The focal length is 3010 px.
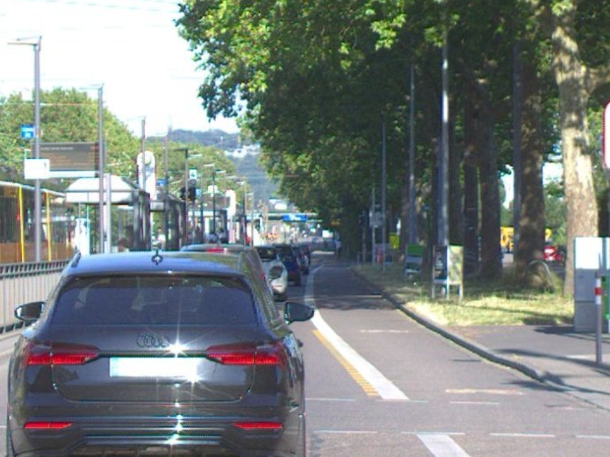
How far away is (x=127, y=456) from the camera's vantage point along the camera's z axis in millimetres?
17634

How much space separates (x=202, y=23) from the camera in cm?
6470

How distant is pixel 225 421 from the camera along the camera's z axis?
17.6 m

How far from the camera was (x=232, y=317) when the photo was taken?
17718mm

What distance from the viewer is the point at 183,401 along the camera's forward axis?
17634 millimetres

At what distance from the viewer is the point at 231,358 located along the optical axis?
17.7 meters

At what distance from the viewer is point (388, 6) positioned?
66.4 metres

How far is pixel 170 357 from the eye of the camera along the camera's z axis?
17.5 m
